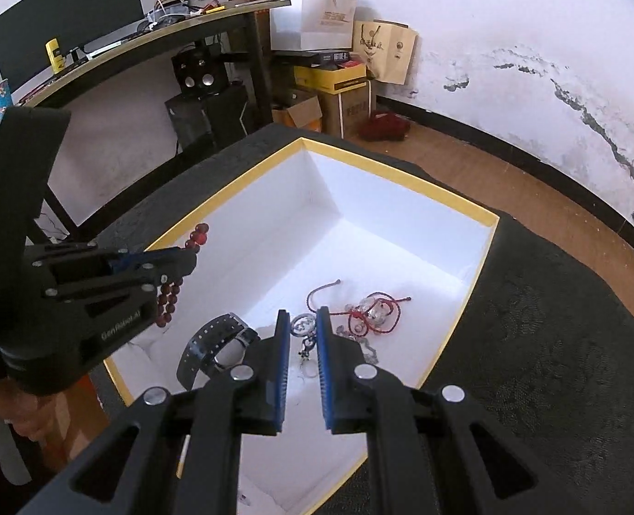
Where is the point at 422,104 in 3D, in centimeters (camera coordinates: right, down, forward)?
(61.3, -86.3, 134.8)

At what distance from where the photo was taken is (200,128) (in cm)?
95.8

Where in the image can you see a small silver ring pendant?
(302, 325)

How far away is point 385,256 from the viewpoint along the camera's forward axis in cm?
32.6

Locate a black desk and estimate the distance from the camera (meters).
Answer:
(155, 47), 0.484 meters

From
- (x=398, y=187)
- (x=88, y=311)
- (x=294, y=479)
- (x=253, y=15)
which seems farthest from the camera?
(x=253, y=15)

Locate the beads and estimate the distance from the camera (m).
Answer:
[166,300], 0.174 m

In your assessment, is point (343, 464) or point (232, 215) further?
point (232, 215)

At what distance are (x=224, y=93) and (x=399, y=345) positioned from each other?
3.355 ft

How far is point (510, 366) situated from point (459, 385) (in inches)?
2.63

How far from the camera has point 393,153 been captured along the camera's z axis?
1.263 metres

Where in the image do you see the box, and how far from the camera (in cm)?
(399,182), 26.6 cm

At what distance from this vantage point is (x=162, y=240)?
0.230 m

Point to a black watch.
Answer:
(219,346)

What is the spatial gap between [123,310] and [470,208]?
26.3 centimetres

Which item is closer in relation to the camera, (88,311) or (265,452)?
(88,311)

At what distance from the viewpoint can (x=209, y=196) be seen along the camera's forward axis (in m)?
0.432

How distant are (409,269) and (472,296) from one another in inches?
3.26

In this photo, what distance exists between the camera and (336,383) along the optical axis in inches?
3.12

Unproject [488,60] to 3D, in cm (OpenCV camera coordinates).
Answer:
(84.2, -92.8, 90.4)

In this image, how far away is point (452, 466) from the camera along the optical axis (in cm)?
4.9

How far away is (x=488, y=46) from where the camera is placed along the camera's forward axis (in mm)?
850
